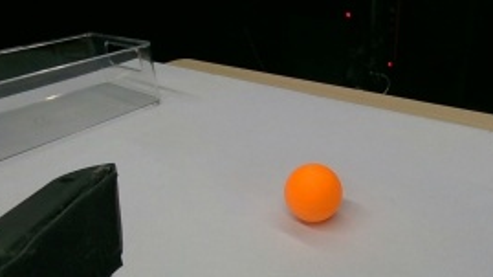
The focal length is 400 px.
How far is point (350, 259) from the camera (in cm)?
24.8
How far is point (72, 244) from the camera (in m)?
0.073
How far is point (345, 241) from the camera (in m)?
0.264
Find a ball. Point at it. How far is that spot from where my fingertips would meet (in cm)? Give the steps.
Where the fingertips would meet: at (305, 169), depth ≈ 11.2 cm
Ball: at (312, 193), depth ≈ 26.1 cm
Ahead = object depth − fingertip depth = 26.1 − 11.2 = 14.9 cm
Right of the fingertips ≈ 1.6 cm
Down from the fingertips ≈ 2.4 cm
Straight-line distance = √(ahead² + right² + down²) = √(14.9² + 1.6² + 2.4²) = 15.2 cm
